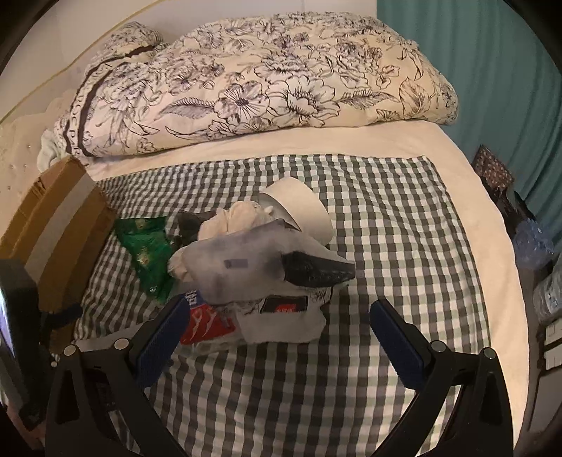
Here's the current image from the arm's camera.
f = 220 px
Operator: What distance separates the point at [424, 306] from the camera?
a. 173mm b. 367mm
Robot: a
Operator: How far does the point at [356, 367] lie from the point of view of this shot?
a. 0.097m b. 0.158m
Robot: b
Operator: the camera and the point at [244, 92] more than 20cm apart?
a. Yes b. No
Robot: a
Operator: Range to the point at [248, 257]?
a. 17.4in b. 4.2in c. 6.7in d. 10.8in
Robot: b
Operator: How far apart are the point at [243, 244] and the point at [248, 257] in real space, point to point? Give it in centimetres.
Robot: 0.7cm
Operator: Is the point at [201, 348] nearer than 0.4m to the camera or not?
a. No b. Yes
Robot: b
